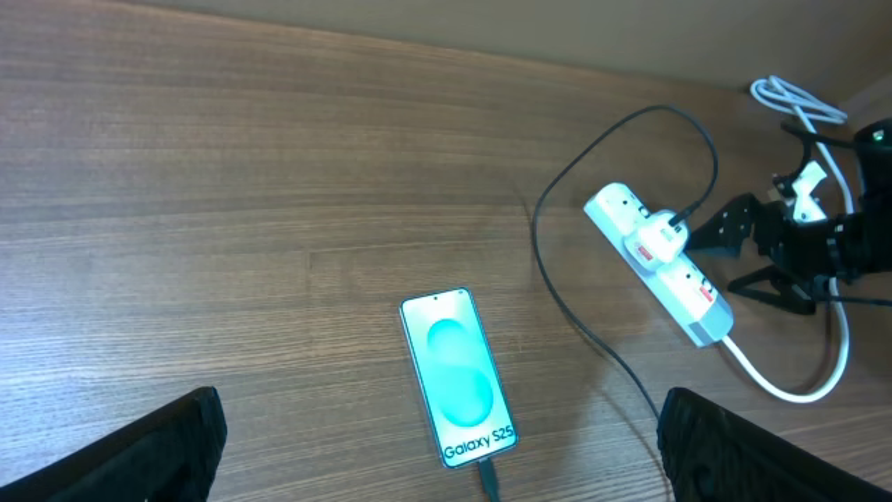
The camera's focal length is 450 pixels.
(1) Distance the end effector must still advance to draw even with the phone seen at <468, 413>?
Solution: ~21.5cm
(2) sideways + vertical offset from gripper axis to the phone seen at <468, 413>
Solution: right 1.9cm / down 22.1cm
